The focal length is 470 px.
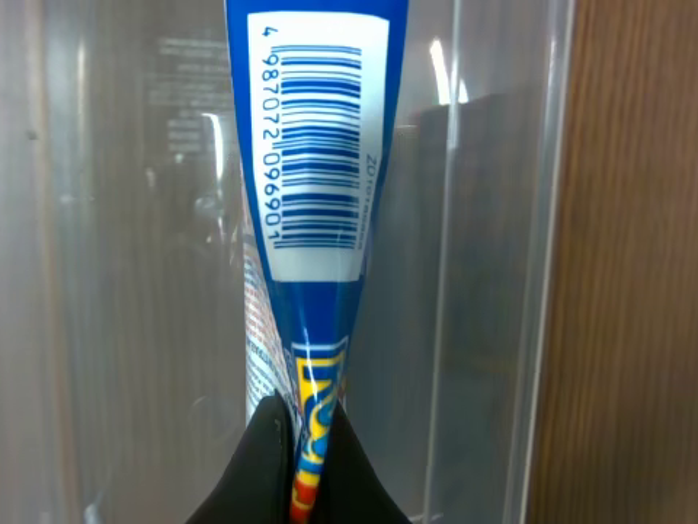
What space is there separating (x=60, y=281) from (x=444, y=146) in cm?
16.2

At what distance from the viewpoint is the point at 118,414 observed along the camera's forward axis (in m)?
0.176

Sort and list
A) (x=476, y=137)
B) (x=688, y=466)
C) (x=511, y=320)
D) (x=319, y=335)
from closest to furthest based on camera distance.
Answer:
1. (x=319, y=335)
2. (x=476, y=137)
3. (x=511, y=320)
4. (x=688, y=466)

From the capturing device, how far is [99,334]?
16.9cm

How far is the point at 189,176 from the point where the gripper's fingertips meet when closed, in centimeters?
11.3

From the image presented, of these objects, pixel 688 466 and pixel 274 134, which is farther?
pixel 688 466

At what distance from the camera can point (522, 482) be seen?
0.821 ft

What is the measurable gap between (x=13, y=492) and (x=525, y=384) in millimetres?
228

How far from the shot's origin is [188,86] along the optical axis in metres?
0.167

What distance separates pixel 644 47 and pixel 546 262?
0.357 ft

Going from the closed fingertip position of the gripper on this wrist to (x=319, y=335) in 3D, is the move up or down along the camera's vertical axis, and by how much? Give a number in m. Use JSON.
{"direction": "up", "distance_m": 0.024}

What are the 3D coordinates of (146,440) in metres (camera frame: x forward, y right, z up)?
(0.182, -0.081, -0.072)

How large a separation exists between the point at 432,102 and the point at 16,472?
8.66 inches

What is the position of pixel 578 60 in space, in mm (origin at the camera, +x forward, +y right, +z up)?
(220, 102, 90)

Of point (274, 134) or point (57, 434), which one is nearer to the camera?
point (274, 134)

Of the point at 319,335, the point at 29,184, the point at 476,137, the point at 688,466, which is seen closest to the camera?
the point at 319,335

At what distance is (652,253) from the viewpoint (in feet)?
0.831

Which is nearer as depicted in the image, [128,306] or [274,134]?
[274,134]

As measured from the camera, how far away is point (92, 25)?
0.502 ft

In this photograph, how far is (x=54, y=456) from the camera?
171 mm

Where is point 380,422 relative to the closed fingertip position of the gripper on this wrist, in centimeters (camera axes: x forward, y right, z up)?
(12.2, 2.4, -3.8)

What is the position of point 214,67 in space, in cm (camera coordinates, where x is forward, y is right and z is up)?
(16.9, -5.0, 7.1)

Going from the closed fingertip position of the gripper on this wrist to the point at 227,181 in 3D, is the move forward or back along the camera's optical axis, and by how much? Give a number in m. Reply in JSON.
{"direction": "forward", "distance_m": 0.083}

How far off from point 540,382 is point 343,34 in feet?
0.715

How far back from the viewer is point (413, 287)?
0.211 meters

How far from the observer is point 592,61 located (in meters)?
0.223

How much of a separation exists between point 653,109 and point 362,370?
18.6 cm
